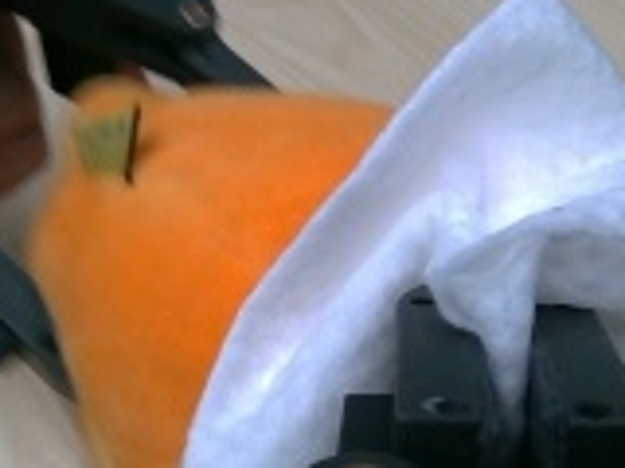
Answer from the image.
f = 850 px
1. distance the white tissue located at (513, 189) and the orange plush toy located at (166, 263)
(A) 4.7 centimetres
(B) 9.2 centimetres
(A)
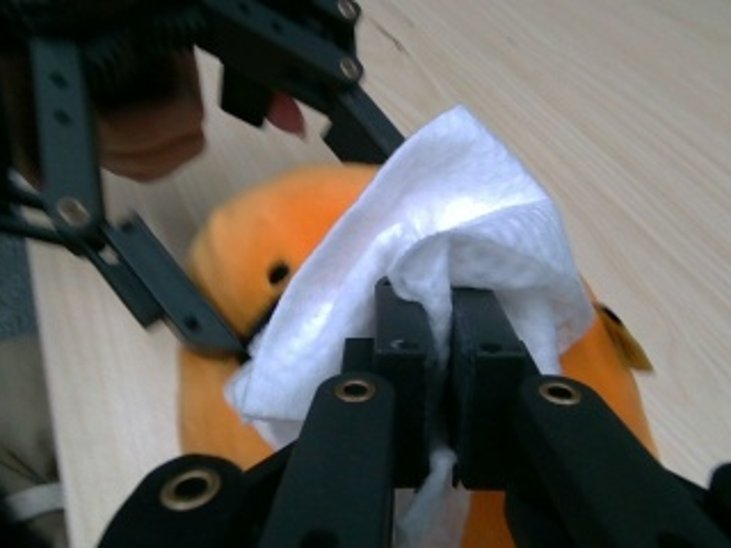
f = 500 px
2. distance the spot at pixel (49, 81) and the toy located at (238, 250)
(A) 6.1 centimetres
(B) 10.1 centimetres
(A)
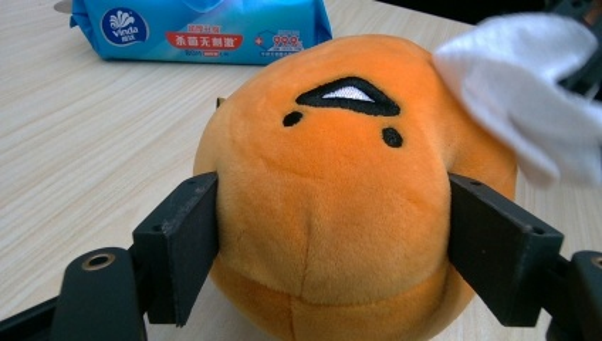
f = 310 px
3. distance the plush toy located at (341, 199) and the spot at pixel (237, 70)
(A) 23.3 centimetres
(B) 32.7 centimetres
(A)
